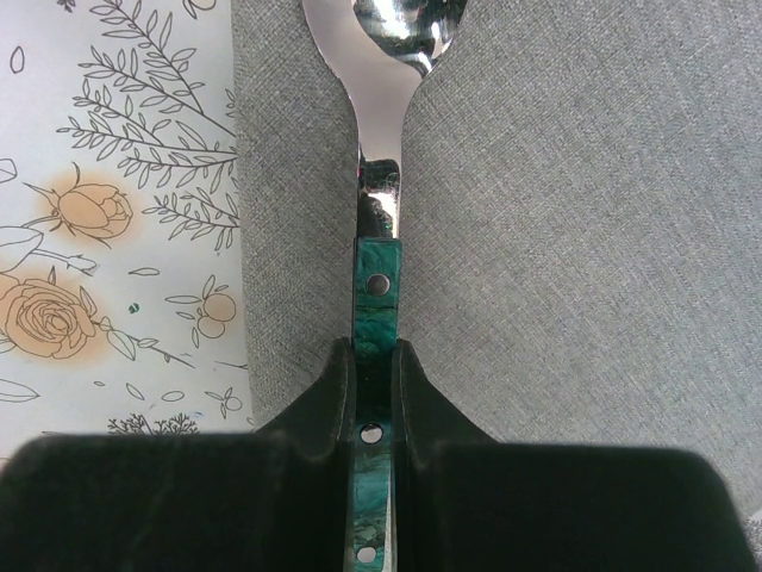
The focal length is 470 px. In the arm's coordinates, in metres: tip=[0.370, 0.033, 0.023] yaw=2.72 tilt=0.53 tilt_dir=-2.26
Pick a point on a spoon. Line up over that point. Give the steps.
Spoon: pixel (382, 44)
Spot straight below the gripper: (373, 338)
Offset right in the image ≈ 0.001 m
Offset up in the image ≈ 0.087 m
Image right, in the arm's axes = (cos(yaw), sin(yaw)) = (cos(2.72), sin(2.72)) = (-0.912, 0.409)
Image up, in the arm's axes = (-sin(yaw), cos(yaw)) = (-0.409, -0.912)
Move = offset right × image right + offset up × image up = 0.001 × (-0.912, 0.409) + 0.087 × (-0.409, -0.912) = (-0.036, -0.079) m
Target = tip + move = (0.370, 0.033) + (-0.036, -0.079) = (0.334, -0.046) m
Length of the move = √((-0.036)² + (-0.079)²) = 0.087 m
Lined up before the move (within 0.02 m)? 0.087 ≥ 0.02, so no
